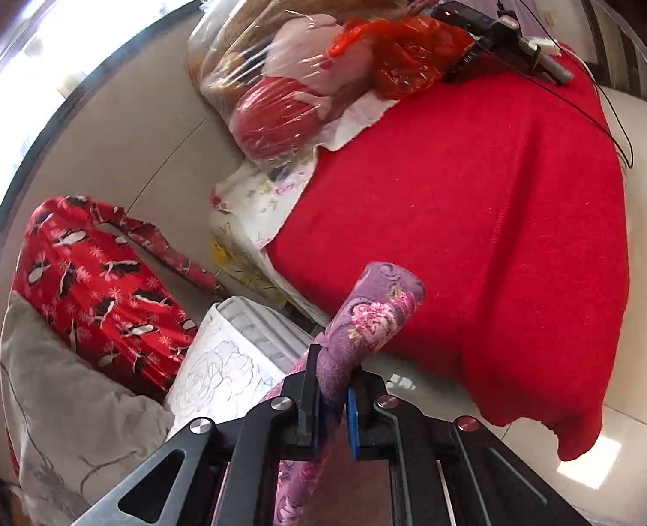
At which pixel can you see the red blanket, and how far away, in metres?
(475, 229), 0.173 metres

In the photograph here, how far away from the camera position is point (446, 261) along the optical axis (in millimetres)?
178

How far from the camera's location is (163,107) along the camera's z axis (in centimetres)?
45.5

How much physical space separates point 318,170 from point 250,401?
0.945ft

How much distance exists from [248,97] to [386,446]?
44.1cm

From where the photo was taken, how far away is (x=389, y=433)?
0.06 meters

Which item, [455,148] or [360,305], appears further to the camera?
[455,148]

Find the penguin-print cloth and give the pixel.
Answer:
(94, 289)

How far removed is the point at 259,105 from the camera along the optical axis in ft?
1.12

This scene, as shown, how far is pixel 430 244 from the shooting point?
0.637 feet

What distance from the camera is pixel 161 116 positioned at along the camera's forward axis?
0.46m

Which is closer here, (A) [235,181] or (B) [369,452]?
(B) [369,452]

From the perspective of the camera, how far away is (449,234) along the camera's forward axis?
186mm

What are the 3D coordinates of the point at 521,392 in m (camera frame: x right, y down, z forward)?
(0.125, 0.079, 0.117)

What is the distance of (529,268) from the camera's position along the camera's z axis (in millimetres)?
135

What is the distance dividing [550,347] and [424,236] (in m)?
0.13

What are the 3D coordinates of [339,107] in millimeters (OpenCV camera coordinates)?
(24, -240, 356)

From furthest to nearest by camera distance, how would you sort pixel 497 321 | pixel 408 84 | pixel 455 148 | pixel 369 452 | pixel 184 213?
pixel 184 213
pixel 408 84
pixel 455 148
pixel 497 321
pixel 369 452

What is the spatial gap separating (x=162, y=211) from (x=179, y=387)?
16.09 inches
